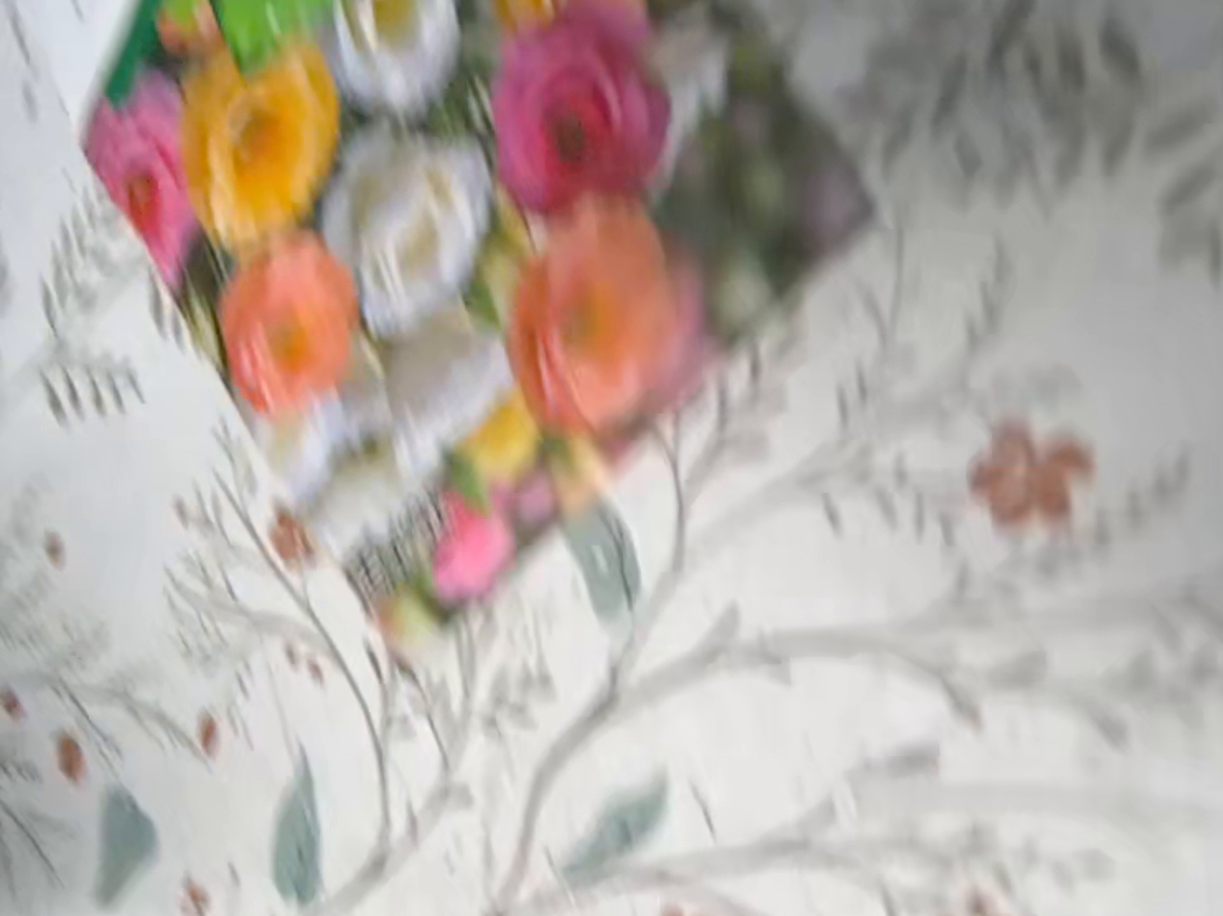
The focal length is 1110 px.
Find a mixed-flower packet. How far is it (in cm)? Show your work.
Pixel: (472, 219)
Opposite edges: (322, 16), (626, 445)
Apparent size = √((626 − 322)² + (445 − 16)²) = 526 px
Real size ≈ 9.4 cm
Distance = focal length × real size ÷ apparent size = 1110 × 9.4 ÷ 526 = 19.8 cm
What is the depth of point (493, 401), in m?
0.19
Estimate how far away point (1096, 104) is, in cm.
13.7
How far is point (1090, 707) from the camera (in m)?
0.14
